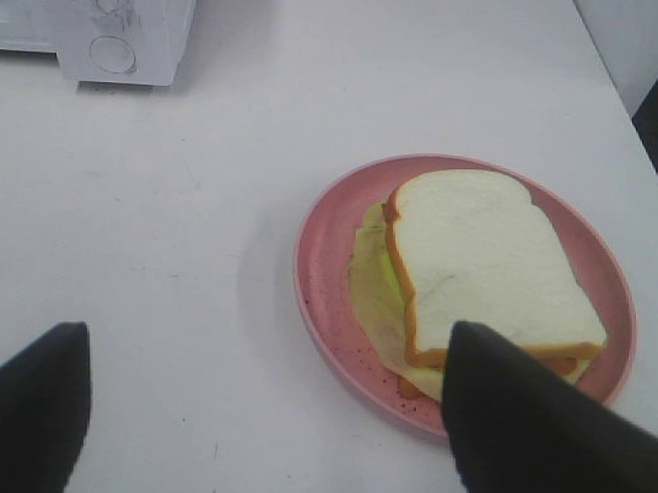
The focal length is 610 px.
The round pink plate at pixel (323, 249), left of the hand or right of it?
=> right
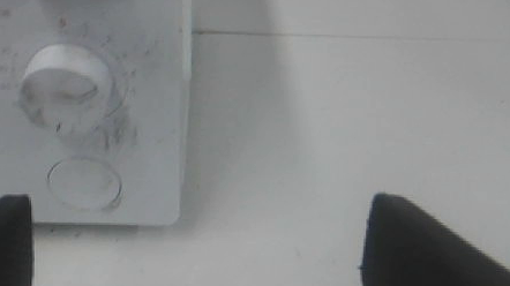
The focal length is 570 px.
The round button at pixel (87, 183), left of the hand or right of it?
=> left
